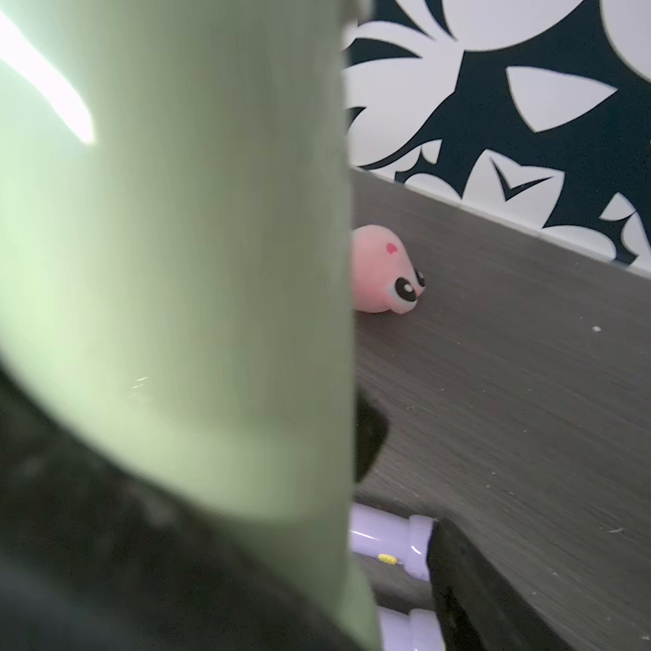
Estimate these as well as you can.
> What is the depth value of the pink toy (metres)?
Around 0.398 metres.
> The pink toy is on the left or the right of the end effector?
Right.
